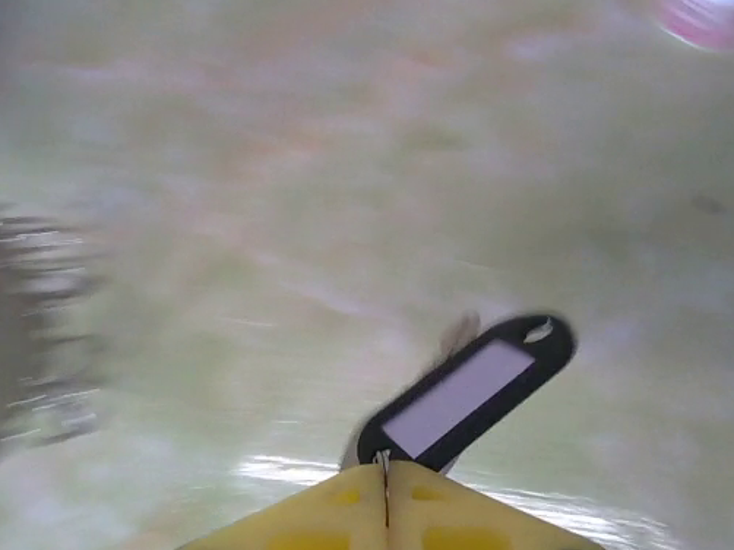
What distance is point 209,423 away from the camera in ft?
0.70

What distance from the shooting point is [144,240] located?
0.22 metres

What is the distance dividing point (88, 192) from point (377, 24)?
0.443 ft

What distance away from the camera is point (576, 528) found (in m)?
0.17

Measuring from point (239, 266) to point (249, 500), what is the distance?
0.279ft

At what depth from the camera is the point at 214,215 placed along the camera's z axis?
21.0 centimetres

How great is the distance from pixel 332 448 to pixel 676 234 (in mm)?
126

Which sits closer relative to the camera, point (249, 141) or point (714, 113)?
point (714, 113)

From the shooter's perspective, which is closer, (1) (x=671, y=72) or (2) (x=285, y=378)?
(1) (x=671, y=72)

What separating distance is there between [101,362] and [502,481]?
0.532 feet

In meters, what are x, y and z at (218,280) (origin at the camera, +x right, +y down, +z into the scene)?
(-0.054, 0.002, 0.210)

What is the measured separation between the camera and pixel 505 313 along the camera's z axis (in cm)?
17.3

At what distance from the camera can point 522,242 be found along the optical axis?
0.17 metres

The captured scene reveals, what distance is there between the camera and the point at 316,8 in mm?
193

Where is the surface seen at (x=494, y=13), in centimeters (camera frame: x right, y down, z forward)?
(3.9, -8.0, 17.1)

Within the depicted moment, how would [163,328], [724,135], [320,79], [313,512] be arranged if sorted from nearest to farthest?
[313,512], [724,135], [320,79], [163,328]

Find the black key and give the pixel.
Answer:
(468,398)

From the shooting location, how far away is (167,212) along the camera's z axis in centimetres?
21.8
